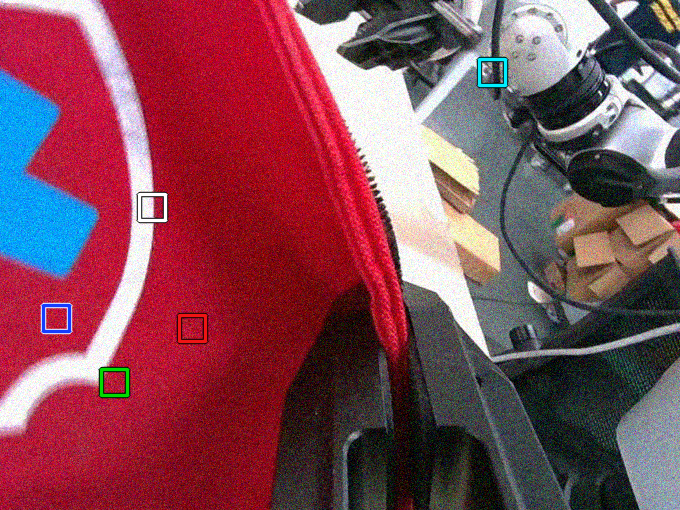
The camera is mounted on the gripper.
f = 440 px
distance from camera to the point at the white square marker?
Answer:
4 inches
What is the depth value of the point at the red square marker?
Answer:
4 inches
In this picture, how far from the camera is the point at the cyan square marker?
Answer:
11 inches
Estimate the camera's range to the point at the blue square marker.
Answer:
4 inches
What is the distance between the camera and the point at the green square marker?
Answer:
4 inches
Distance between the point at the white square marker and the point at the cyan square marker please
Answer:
10 inches
